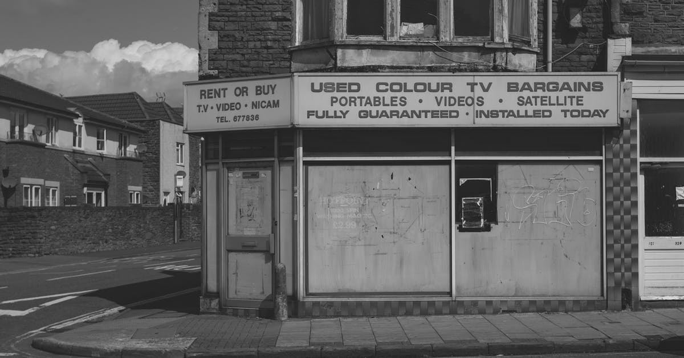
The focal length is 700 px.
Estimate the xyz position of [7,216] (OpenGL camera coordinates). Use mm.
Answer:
(-13211, -1462, -27469)

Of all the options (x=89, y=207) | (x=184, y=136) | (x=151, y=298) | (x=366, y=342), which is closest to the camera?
(x=366, y=342)

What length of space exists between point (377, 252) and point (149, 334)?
3.72 metres

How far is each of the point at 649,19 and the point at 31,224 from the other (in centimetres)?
2422

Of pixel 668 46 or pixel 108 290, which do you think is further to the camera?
pixel 108 290

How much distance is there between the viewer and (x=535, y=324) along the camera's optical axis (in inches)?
400

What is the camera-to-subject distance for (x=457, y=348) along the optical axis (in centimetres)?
880

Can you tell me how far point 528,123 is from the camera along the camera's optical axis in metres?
11.0

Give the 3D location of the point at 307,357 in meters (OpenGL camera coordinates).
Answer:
(-0.44, -2.26, -8.86)

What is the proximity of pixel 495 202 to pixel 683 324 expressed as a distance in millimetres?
3234

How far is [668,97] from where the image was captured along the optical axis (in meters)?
11.4

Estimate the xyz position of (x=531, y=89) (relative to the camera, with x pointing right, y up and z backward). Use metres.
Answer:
(3.00, 1.41, -11.04)

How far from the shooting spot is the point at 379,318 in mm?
10938

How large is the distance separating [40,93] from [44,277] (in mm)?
23738

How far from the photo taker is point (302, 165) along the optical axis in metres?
11.2

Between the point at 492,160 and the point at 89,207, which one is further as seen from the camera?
the point at 89,207

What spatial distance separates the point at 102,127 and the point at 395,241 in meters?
35.3

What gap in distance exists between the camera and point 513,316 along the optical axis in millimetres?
10828

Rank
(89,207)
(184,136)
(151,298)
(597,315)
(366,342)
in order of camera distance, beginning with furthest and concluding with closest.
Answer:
1. (184,136)
2. (89,207)
3. (151,298)
4. (597,315)
5. (366,342)

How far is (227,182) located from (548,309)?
18.5 feet

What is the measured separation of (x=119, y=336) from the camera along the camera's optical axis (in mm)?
9945

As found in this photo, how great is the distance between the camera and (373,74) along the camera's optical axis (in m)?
11.0

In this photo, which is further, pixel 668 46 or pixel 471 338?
pixel 668 46
